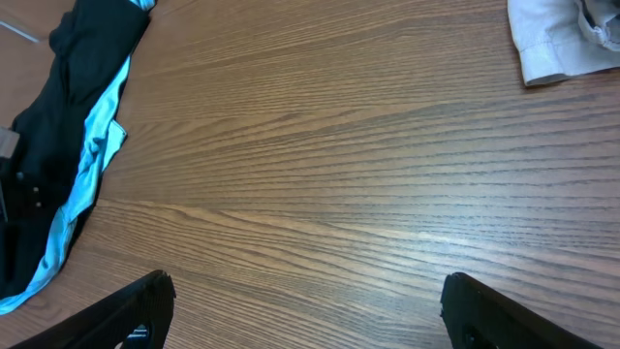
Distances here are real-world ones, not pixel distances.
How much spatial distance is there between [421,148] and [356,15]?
18.4 centimetres

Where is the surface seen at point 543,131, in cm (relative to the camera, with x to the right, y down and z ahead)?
(18.8, -3.3, 24.7)

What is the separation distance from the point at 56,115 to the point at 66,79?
0.083 m

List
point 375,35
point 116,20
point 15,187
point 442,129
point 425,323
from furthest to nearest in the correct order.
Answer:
point 116,20 > point 15,187 > point 375,35 > point 442,129 > point 425,323

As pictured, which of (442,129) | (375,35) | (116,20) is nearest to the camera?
(442,129)

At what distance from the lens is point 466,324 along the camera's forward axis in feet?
0.268

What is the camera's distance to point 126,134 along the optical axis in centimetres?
50.0

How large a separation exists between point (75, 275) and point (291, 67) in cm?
43.3

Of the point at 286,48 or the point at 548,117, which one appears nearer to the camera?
the point at 548,117

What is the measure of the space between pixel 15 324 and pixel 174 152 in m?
0.382

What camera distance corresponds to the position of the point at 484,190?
0.835 feet

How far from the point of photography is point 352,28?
1.184ft

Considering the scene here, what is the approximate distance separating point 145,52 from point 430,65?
481 mm

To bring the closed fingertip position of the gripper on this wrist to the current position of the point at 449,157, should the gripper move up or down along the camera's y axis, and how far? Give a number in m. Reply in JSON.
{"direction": "up", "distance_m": 0.048}

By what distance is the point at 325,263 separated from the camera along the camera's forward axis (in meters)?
0.296

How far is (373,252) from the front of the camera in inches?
11.02

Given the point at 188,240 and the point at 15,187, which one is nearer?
the point at 188,240

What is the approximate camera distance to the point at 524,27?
257 mm

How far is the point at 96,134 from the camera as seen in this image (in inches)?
20.08

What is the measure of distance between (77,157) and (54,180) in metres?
0.048

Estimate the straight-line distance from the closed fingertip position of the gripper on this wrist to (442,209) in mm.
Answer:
205

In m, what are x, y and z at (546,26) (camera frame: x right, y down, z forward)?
(0.188, -0.115, 0.244)

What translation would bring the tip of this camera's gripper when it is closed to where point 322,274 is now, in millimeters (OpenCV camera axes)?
(14, 61, 200)

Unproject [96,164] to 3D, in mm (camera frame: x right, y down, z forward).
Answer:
(-334, -14, 494)

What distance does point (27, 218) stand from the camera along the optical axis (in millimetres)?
414

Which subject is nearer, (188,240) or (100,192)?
(188,240)

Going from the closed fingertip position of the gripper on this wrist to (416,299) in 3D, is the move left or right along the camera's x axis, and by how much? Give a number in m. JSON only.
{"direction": "right", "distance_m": 0.089}
